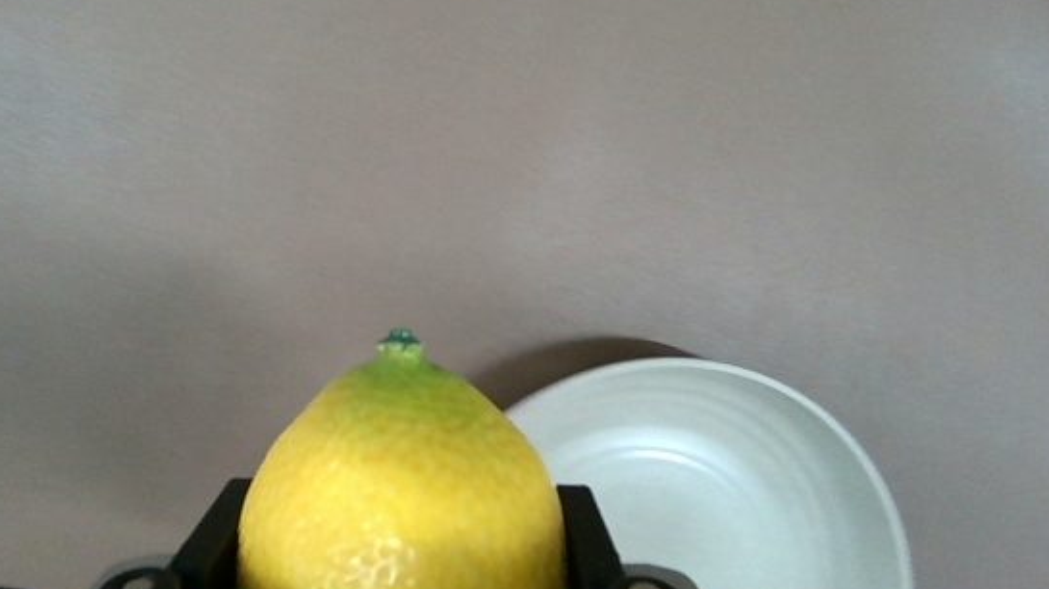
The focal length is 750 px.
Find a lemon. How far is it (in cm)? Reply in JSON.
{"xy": [401, 561], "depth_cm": 11.2}
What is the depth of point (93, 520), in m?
0.249
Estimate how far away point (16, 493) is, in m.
0.244
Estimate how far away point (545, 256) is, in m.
0.269
